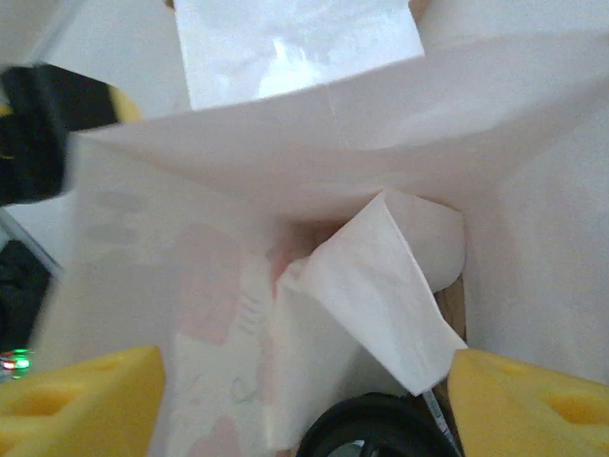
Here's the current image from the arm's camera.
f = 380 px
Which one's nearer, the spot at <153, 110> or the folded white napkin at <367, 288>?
the folded white napkin at <367, 288>

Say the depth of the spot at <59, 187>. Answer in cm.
19.4 centimeters

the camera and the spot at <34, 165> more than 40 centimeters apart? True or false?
false

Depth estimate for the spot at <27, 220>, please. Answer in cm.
43.2 centimeters

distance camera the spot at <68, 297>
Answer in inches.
3.6 inches

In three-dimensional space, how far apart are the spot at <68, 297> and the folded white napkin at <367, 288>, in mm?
106 millimeters

